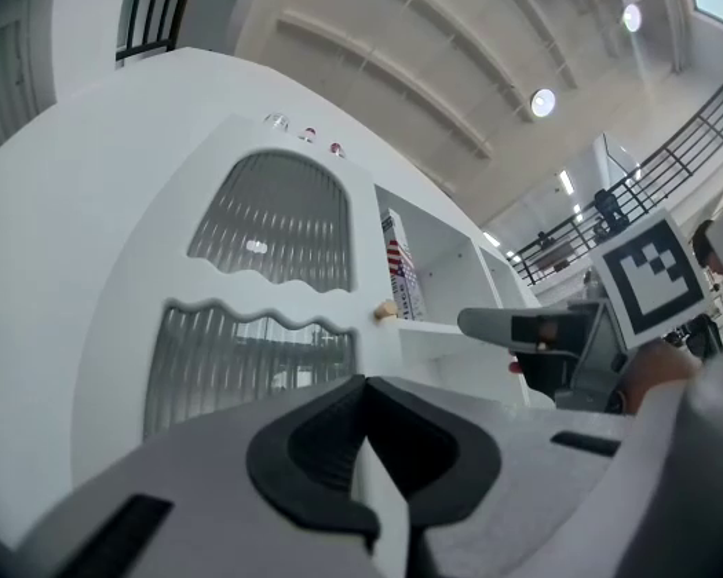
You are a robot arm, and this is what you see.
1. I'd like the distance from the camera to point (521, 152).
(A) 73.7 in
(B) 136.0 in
(B) 136.0 in
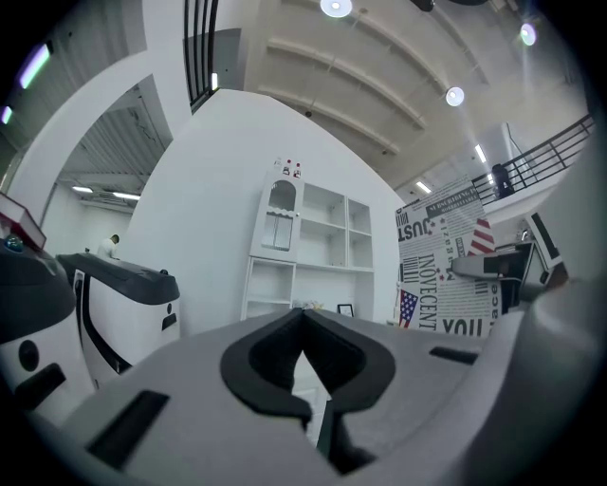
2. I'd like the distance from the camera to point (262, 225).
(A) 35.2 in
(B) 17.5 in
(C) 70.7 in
(A) 35.2 in
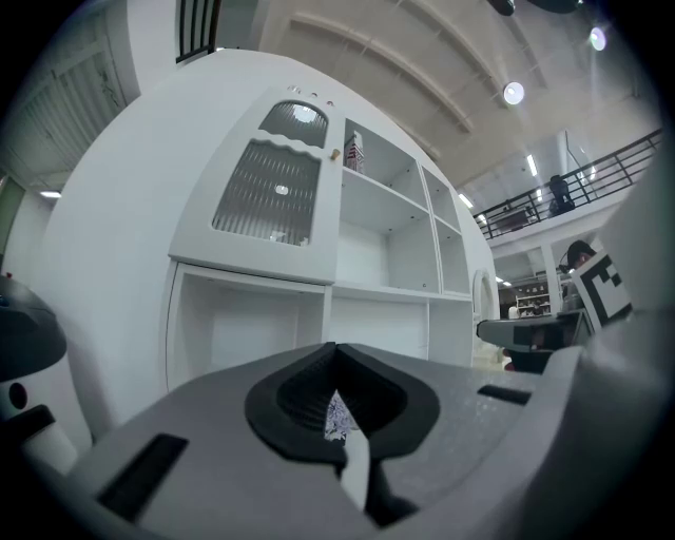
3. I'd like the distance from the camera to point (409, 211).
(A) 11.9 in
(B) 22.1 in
(B) 22.1 in
